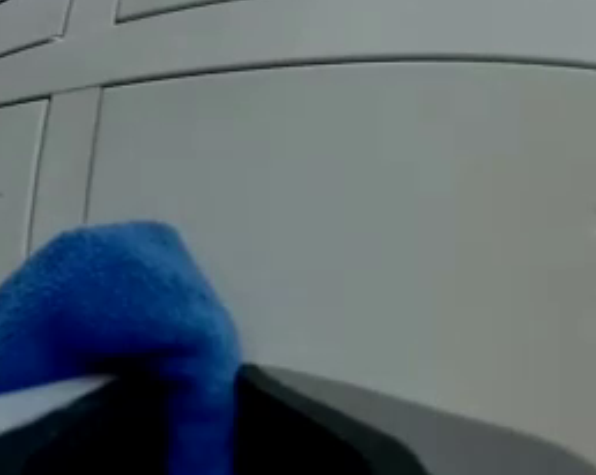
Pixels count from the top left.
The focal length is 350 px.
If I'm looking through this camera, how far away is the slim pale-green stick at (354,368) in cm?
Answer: not in this picture
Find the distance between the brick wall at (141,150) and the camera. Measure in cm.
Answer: no brick wall in this image
